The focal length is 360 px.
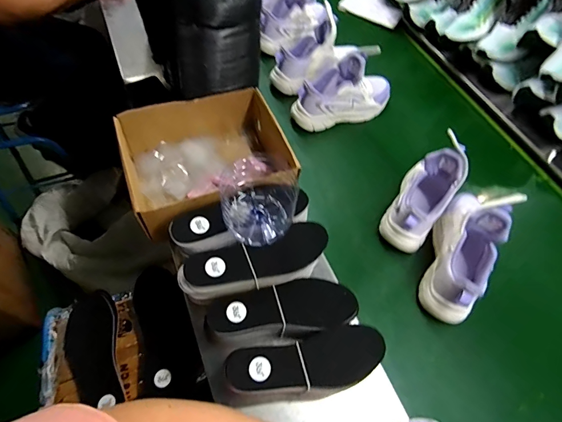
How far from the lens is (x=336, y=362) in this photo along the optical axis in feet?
1.588

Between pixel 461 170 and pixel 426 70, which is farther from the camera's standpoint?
pixel 426 70

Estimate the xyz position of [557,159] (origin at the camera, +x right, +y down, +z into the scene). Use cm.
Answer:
(63.5, -11.9, 82.0)

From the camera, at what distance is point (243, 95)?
697mm

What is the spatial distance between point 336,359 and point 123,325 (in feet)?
1.364

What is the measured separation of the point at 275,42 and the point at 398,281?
0.672 m

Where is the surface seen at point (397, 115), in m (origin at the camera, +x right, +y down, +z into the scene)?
(0.312, -0.256, 0.954)

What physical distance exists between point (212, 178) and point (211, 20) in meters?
0.279

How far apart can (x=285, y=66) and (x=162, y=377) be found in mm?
695

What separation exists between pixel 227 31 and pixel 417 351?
2.090 feet

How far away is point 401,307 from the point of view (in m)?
0.601

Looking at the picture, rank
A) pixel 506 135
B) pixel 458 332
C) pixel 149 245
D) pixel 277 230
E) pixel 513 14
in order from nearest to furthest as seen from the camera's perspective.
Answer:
pixel 277 230, pixel 458 332, pixel 513 14, pixel 506 135, pixel 149 245

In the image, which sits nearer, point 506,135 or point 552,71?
point 552,71

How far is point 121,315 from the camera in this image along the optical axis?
68.4cm

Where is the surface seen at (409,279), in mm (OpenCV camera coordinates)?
(227, 120, 628)

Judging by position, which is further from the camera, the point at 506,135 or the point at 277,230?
the point at 506,135

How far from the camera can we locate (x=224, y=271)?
49.6 centimetres

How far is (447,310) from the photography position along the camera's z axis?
573 millimetres

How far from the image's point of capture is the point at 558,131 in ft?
2.591

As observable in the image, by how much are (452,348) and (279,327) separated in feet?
0.994

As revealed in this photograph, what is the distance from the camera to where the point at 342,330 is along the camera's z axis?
50.3 cm

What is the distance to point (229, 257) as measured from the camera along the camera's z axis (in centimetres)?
50.6

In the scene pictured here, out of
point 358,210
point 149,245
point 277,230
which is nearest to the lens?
point 277,230
